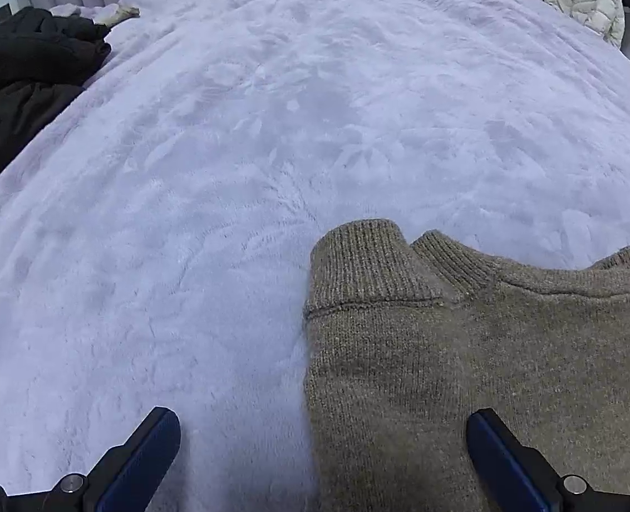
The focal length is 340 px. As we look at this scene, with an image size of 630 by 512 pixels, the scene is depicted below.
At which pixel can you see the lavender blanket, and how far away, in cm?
(207, 211), 15.8 cm

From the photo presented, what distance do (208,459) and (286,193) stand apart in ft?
0.390

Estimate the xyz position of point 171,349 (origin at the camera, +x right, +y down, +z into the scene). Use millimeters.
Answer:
(-57, 35, 123)

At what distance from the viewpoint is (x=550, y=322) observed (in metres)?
0.108

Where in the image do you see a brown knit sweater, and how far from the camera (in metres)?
[513,365], 0.103 metres

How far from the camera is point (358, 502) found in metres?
0.077

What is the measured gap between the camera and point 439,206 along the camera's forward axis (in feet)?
0.520

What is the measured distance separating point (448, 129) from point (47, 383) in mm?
262

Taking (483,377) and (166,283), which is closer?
(483,377)

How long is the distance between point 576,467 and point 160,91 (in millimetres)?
349

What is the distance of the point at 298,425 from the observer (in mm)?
106

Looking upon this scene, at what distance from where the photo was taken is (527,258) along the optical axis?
14.2cm

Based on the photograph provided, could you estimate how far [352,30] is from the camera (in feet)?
1.014

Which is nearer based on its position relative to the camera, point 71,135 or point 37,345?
point 37,345

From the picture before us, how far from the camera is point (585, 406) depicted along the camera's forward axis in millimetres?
88

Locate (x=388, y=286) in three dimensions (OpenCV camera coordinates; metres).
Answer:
(0.023, 0.009, 0.108)

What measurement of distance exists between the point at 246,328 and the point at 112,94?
1.055 ft

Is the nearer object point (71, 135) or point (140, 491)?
point (140, 491)

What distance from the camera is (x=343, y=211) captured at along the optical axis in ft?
0.508
